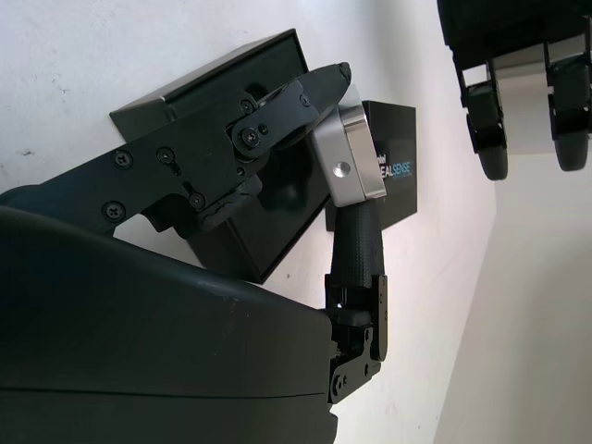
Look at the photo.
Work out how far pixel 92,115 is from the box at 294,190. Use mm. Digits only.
89
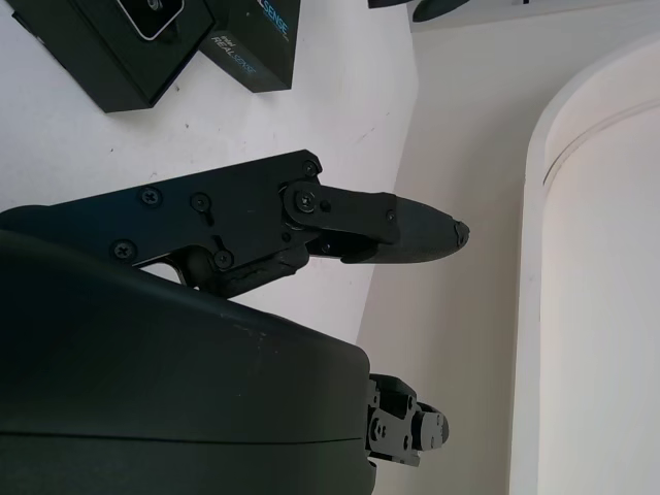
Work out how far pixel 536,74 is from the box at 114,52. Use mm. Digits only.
1184
